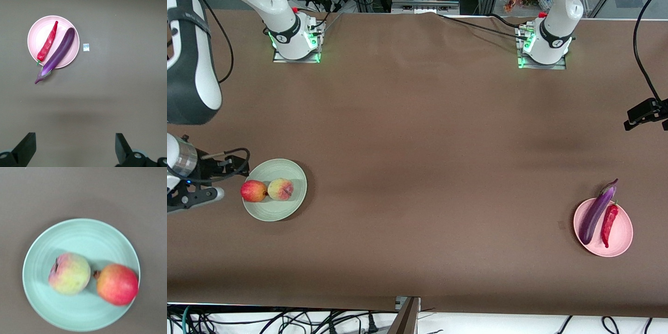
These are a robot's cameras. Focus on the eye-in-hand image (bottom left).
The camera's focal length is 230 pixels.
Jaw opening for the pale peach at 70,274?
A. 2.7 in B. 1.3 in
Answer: A. 2.7 in
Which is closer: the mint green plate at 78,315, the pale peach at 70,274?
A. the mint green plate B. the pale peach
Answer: B. the pale peach
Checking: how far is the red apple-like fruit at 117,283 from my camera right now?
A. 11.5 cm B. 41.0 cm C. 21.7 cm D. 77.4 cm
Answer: B. 41.0 cm
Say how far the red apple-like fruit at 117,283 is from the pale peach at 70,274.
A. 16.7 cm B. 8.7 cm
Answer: B. 8.7 cm
